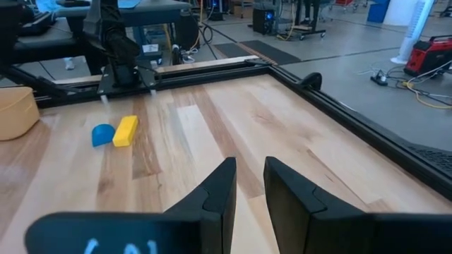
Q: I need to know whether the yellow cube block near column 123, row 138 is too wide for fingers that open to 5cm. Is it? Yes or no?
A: No
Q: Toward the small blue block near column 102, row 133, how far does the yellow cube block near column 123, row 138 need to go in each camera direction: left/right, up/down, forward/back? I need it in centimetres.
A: Left 3.8cm; up 0.8cm; forward 0.9cm
